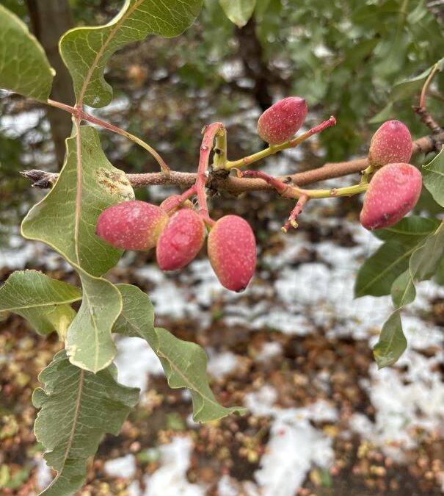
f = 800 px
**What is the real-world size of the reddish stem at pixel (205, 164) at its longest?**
3 centimeters.

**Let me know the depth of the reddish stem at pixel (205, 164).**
24 centimeters.

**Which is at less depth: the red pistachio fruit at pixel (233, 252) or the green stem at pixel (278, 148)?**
The red pistachio fruit.

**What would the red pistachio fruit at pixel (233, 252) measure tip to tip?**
2 centimeters.

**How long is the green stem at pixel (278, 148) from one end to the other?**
4 centimeters.

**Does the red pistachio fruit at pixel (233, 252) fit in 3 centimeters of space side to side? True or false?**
True.

